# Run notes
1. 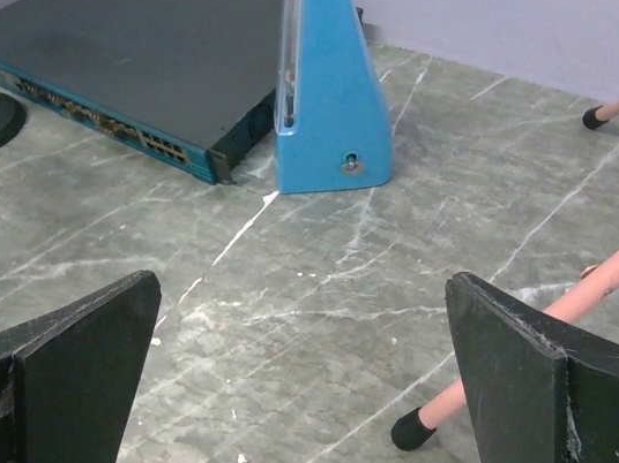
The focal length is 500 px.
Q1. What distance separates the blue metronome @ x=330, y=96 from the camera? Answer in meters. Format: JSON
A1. {"answer_m": 0.396}

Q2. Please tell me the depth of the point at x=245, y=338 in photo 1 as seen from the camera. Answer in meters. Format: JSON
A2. {"answer_m": 0.376}

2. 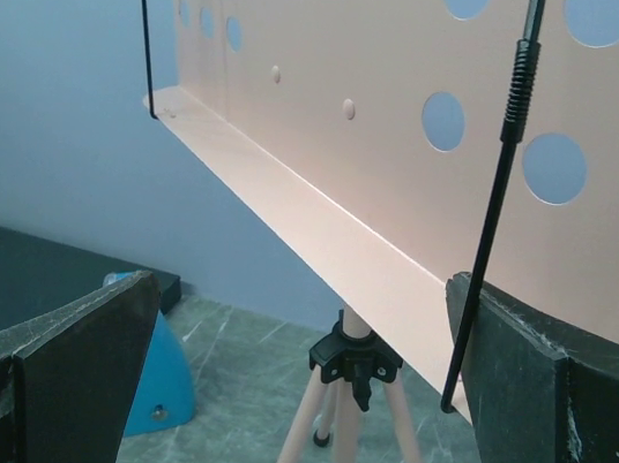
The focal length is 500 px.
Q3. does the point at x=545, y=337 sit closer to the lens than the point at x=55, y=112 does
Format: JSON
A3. {"answer": true}

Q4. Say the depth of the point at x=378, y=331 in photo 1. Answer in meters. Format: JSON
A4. {"answer_m": 0.371}

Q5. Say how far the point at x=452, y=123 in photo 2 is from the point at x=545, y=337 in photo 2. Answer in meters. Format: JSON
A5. {"answer_m": 0.105}

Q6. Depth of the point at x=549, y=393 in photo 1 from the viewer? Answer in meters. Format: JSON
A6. {"answer_m": 0.083}

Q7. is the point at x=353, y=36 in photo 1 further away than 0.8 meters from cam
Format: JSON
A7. {"answer": false}

